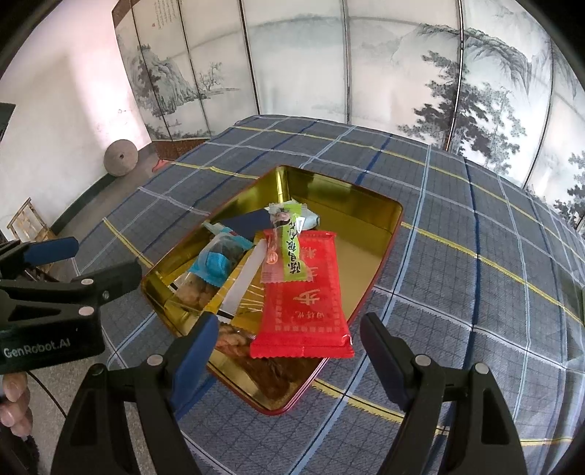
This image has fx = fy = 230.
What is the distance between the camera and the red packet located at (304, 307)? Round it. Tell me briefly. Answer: Maybe 0.14 metres.
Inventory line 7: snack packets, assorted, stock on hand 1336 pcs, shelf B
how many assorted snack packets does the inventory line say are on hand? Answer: 1336 pcs
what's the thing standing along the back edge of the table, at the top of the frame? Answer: It's a pale folding screen painted with trees and a landscape.
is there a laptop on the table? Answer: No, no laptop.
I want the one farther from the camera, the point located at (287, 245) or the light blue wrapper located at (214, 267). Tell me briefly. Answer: Farther: the light blue wrapper
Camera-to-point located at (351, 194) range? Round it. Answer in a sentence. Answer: Its depth is about 0.26 metres.
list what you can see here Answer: gripper, snack packets, round-cornered tray, plaid tablecloth, painted screen
